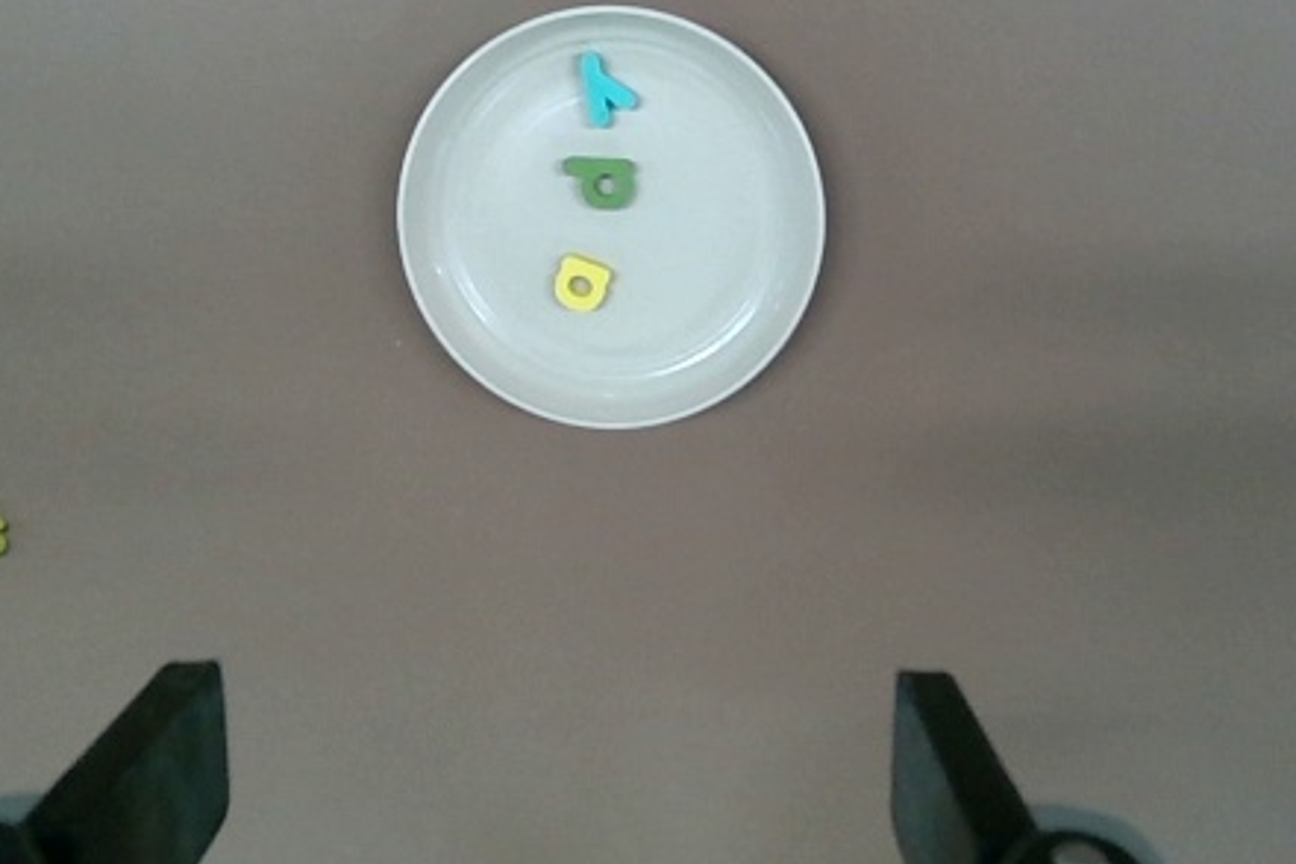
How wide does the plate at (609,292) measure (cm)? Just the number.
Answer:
19.8
